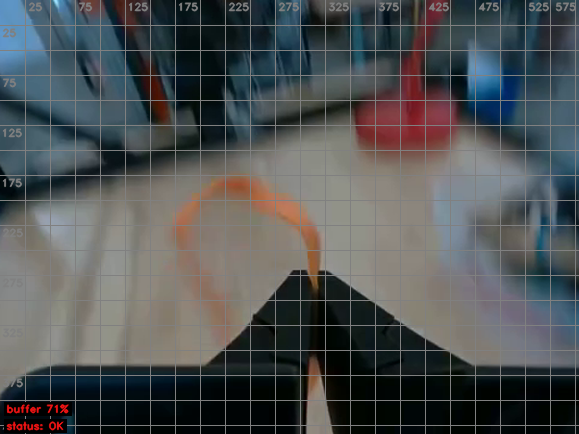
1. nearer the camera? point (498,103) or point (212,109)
point (212,109)
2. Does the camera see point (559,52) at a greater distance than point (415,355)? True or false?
True.
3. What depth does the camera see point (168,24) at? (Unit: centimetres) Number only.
43.2
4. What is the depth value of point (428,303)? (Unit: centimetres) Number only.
34.0
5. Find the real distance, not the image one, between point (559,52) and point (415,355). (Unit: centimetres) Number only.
348.1
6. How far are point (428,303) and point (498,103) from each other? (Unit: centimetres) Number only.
229.1
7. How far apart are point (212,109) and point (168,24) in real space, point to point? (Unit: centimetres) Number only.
19.0
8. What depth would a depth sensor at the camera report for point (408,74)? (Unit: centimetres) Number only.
55.9
